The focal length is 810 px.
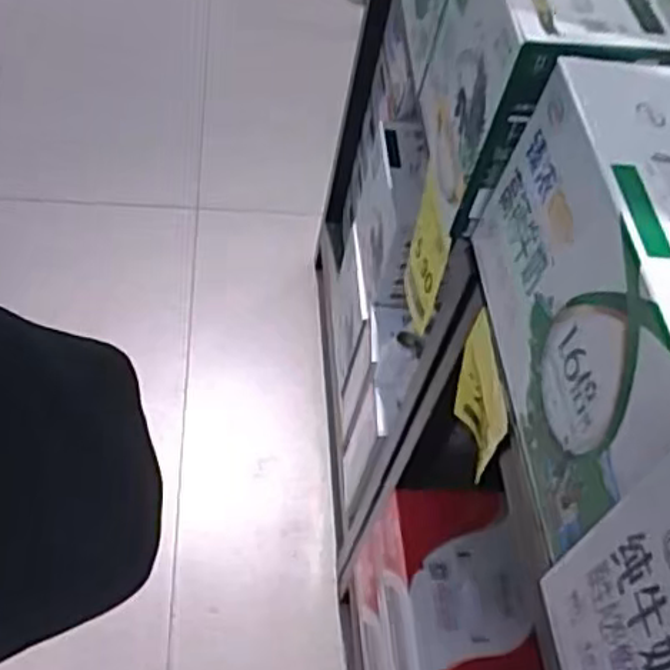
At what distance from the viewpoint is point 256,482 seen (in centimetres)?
155.0

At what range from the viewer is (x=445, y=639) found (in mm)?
1001

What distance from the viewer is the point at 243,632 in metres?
1.382

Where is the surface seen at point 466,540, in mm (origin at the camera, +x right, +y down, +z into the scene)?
(162, 263, 1069)

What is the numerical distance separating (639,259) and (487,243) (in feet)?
0.841

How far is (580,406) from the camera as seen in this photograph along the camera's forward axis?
625 millimetres

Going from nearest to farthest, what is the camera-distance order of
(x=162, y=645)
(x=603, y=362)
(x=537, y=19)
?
(x=603, y=362) < (x=537, y=19) < (x=162, y=645)

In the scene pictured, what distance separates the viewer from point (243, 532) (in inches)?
58.35

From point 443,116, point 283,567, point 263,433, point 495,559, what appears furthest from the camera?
point 263,433

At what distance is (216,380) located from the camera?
172.9cm

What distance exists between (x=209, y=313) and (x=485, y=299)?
1148 mm

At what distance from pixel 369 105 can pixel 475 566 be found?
3.089 ft

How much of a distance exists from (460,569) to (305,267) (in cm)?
101.1

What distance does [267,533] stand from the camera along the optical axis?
1.483 metres

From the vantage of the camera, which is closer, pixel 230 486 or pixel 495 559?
pixel 495 559

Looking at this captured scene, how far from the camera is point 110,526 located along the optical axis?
282 mm

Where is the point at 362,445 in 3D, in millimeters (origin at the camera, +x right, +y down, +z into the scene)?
(39, 180, 1340)

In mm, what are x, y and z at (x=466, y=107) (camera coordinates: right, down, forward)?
(128, -228, 828)

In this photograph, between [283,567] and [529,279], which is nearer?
[529,279]

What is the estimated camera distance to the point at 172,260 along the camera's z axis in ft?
5.821

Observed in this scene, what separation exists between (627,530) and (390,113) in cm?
103.7

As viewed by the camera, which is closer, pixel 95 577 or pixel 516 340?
pixel 95 577

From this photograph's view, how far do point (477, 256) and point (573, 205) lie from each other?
18.1 cm
